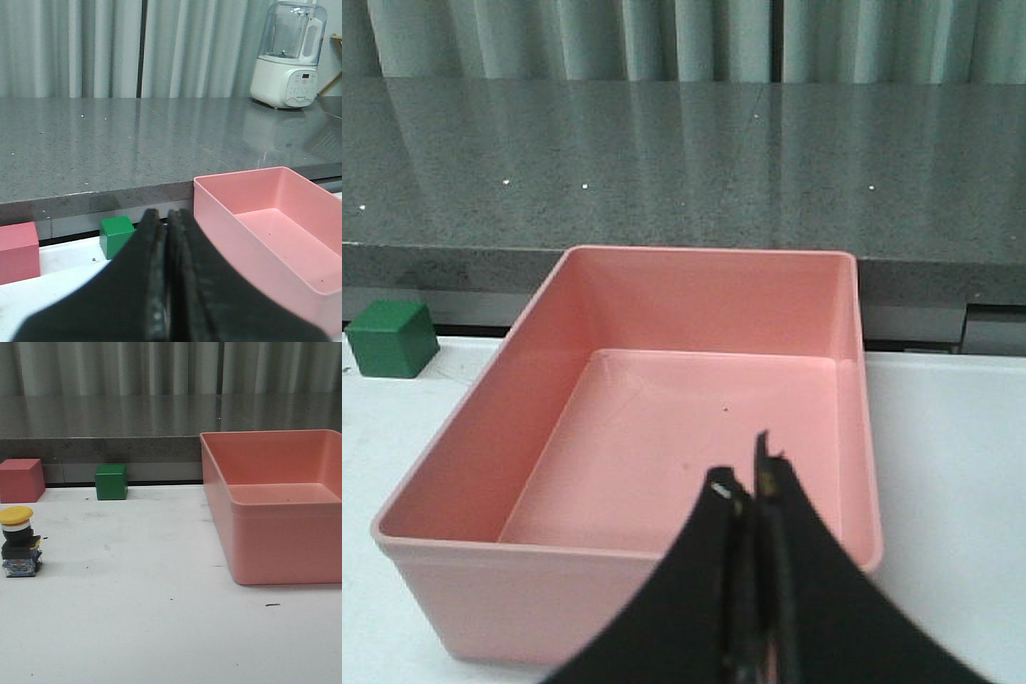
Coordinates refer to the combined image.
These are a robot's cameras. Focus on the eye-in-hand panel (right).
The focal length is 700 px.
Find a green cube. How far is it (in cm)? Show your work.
Pixel: (391, 338)
Edges: (392, 301), (392, 377)
Span in the image = 377 - 301 = 76 px
Actual span ≈ 6.6 cm
Distance = focal length · actual span / span in the image = 700 · 6.6 / 76 = 60.8 cm
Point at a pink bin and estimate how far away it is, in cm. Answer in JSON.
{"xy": [545, 429], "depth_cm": 52.1}
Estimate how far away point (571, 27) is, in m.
1.120
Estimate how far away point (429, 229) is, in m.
0.643
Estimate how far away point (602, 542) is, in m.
0.444
